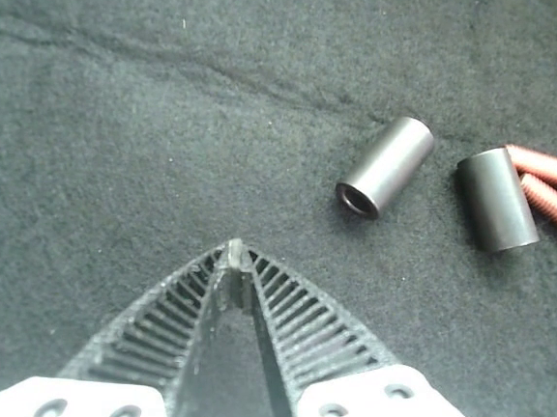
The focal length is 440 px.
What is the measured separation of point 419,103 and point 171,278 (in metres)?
0.11

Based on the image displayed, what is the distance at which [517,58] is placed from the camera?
0.17 metres

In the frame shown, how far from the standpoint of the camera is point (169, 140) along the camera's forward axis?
14.7 centimetres

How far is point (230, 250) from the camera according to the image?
4.81 inches

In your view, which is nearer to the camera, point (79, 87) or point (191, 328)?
point (191, 328)

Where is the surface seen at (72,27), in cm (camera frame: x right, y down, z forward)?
(-7.4, -6.5, 15.7)

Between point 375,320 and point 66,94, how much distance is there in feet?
0.42

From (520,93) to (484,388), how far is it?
0.365ft

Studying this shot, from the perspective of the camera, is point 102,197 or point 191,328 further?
point 102,197

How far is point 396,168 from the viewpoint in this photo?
0.439 ft

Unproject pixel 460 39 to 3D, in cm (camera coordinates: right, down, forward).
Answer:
(7.3, -6.8, 17.4)

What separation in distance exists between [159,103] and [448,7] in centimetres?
12.4

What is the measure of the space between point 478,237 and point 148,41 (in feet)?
0.44

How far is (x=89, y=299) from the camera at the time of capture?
0.438 feet

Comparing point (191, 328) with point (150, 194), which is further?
point (150, 194)

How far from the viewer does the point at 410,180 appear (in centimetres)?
15.3

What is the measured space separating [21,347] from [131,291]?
0.109ft

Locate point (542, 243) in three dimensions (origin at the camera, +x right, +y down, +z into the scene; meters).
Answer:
(0.093, 0.012, 0.152)

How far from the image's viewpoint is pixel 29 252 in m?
0.14

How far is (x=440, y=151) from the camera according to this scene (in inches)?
6.21

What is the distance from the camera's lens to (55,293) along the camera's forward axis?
13.3 cm
